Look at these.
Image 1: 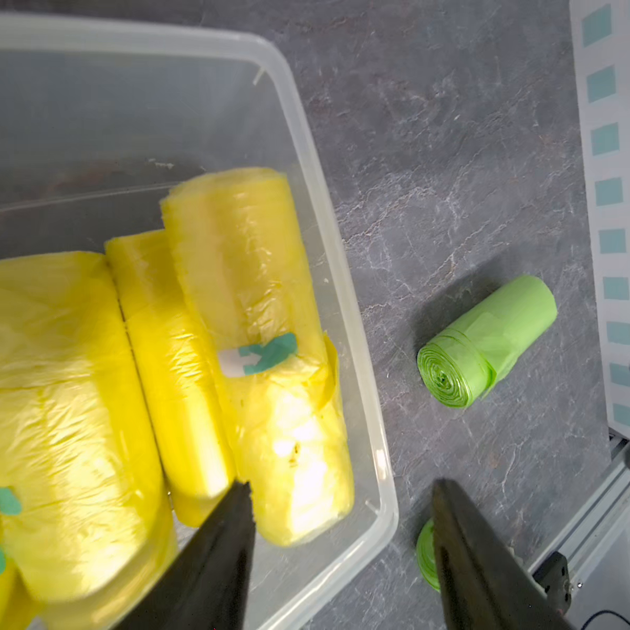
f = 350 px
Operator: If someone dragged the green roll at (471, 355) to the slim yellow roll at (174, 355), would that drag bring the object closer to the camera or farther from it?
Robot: Closer.
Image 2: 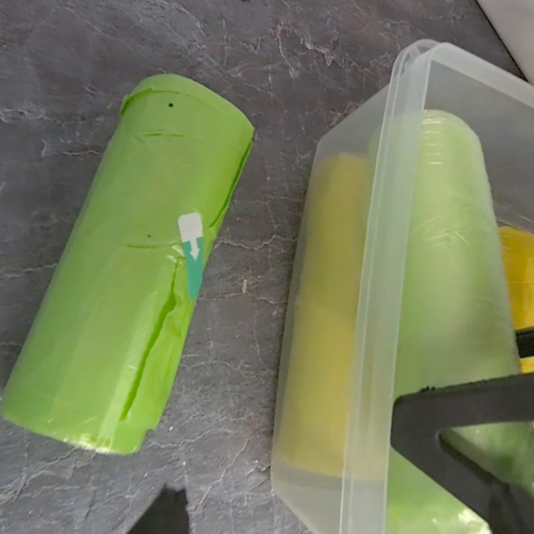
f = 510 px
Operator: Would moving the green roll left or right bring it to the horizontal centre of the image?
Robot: Right.
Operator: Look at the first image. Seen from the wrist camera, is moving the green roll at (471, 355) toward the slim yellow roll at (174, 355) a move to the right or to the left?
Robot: Left.
